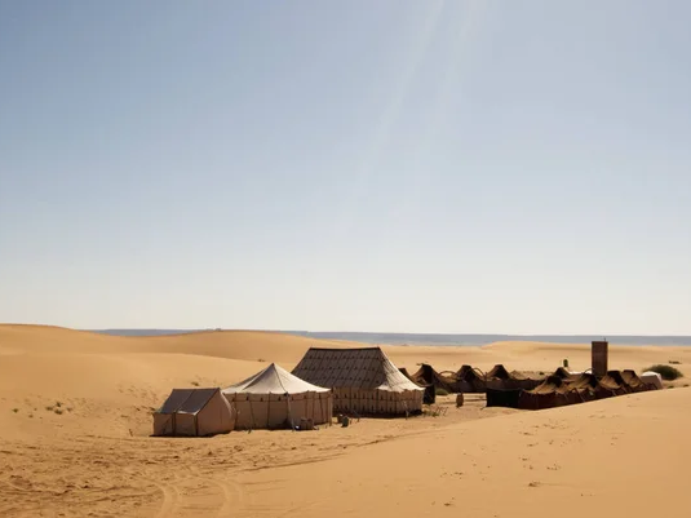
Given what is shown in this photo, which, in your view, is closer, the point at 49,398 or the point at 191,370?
the point at 49,398

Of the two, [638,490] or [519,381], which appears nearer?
[638,490]

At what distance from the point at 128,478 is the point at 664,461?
1081 cm

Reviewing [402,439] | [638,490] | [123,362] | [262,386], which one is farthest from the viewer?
[123,362]

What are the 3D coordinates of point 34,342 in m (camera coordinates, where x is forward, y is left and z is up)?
(60.57, 25.94, -7.01)

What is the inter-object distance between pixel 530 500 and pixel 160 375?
2890cm

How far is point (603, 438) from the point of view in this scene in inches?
608

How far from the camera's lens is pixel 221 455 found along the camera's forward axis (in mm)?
18797

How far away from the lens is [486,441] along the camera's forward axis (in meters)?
16.7

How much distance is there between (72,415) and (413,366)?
4415 cm

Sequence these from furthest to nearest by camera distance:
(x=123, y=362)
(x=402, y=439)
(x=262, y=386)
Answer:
1. (x=123, y=362)
2. (x=262, y=386)
3. (x=402, y=439)

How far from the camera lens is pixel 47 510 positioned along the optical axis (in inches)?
514

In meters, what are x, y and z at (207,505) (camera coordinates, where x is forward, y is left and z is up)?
(12.56, 2.39, -4.28)

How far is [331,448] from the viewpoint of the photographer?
19.1 meters

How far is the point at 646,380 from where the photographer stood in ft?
124

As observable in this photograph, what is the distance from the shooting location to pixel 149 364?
3976 centimetres

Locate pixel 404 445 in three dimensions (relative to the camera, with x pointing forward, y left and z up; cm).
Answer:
(1752, -144, -451)

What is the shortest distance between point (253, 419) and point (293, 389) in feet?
6.46

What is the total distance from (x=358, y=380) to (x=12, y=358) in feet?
55.6

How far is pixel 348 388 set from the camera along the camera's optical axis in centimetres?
3253

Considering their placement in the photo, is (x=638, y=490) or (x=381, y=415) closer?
(x=638, y=490)

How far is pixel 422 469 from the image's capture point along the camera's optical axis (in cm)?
1393

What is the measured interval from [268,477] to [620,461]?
22.4 feet
